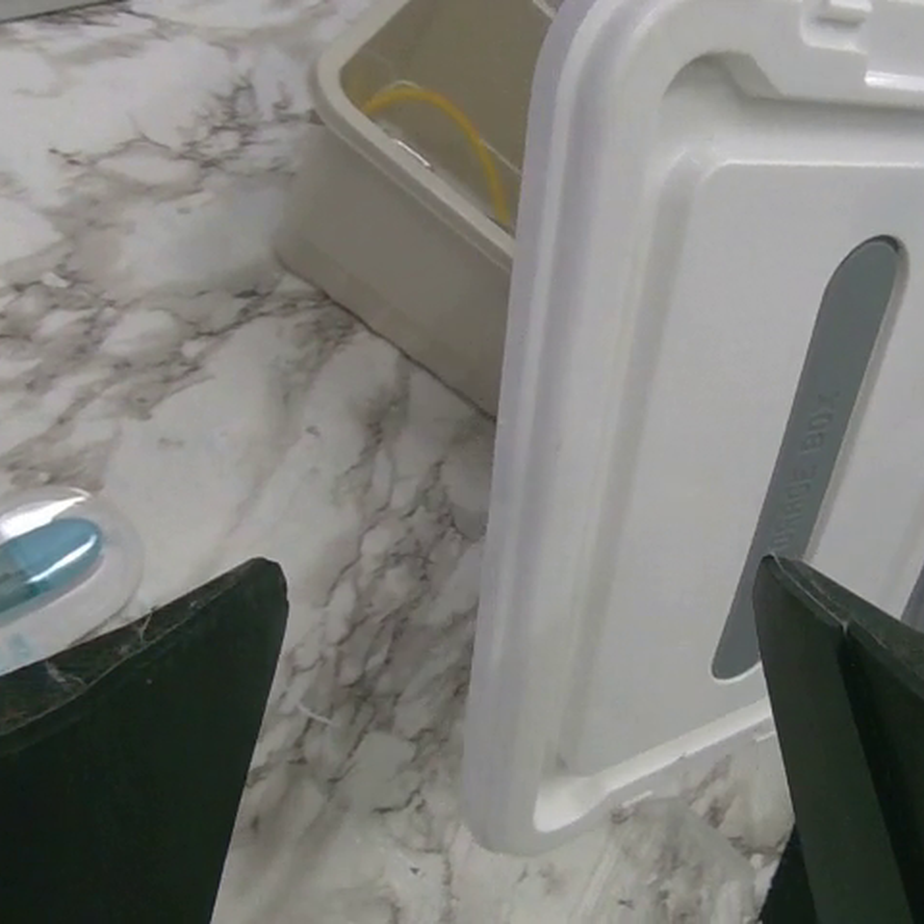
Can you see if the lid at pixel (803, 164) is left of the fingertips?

No

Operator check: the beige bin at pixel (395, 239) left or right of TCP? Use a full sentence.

Relative to my fingers, the beige bin at pixel (395, 239) is on my left.

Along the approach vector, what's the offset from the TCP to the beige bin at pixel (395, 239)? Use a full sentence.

Along where the gripper points, the separation between its tips and the beige bin at pixel (395, 239) is 12.0 in.

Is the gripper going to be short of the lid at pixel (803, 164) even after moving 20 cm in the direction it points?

No

